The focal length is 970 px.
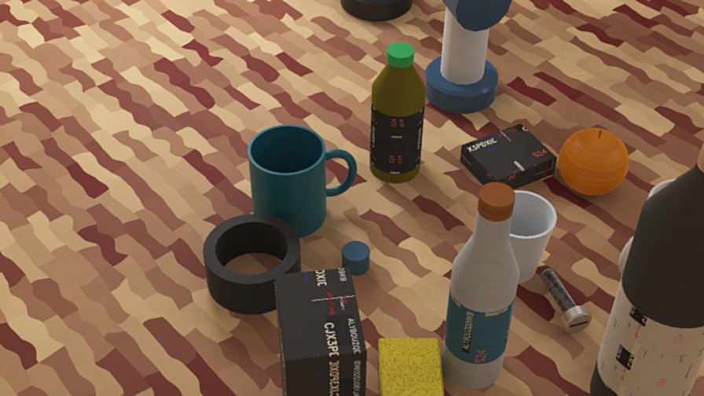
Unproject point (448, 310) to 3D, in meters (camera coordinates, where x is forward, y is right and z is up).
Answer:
(0.901, 0.090, -0.105)

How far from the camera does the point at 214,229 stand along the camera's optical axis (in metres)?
1.027

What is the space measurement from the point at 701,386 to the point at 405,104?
0.423 meters

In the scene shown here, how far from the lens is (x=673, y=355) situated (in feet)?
2.700

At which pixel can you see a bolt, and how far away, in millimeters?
(570, 311), 975 millimeters

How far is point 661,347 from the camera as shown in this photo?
2.688 feet

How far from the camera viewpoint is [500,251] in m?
0.829

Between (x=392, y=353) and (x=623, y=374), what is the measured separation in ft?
0.704

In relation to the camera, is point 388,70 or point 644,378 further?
point 388,70

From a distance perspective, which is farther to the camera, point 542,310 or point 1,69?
point 1,69

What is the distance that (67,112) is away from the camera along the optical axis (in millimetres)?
1247

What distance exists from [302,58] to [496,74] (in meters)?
0.270

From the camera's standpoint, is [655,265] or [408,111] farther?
[408,111]

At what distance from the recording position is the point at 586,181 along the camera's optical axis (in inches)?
43.36

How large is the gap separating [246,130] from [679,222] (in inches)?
24.54

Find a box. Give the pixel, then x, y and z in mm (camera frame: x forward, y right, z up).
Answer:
(320, 334), at (783, -26, -110)

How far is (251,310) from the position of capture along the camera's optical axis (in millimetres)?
1001

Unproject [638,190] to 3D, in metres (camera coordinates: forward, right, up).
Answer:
(1.148, 0.340, 0.009)

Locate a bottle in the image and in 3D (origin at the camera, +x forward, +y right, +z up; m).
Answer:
(482, 294), at (0.845, 0.114, -0.084)

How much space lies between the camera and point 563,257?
3.505 ft
